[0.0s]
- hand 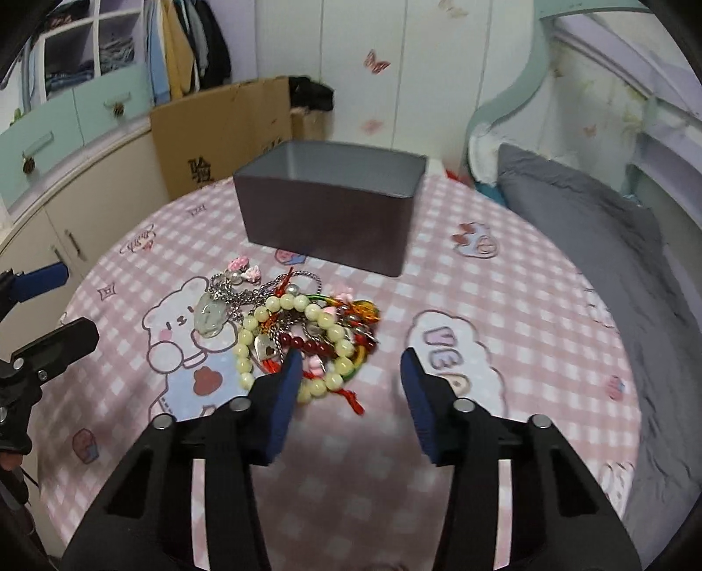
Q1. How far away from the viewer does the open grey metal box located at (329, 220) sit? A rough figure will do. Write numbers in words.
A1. nineteen centimetres

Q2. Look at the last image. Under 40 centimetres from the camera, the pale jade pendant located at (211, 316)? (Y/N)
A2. Y

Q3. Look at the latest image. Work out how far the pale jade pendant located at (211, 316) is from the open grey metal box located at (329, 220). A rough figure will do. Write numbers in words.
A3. eleven centimetres

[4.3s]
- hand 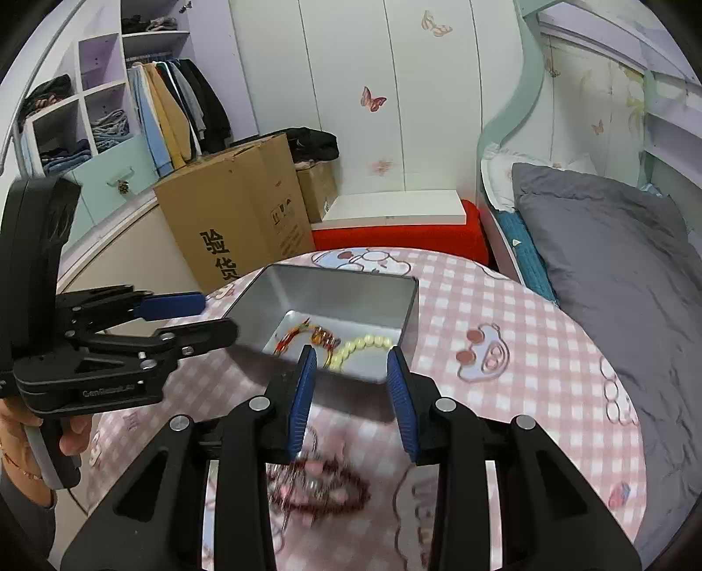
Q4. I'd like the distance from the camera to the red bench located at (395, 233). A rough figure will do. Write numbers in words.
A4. one hundred nine centimetres

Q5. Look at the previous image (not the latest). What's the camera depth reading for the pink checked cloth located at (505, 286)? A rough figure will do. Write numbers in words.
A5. twenty centimetres

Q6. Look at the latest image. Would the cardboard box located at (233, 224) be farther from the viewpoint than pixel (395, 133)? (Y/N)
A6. N

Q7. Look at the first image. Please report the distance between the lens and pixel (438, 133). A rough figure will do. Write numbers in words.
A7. one hundred seventeen centimetres

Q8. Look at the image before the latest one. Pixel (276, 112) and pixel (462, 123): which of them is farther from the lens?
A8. pixel (462, 123)

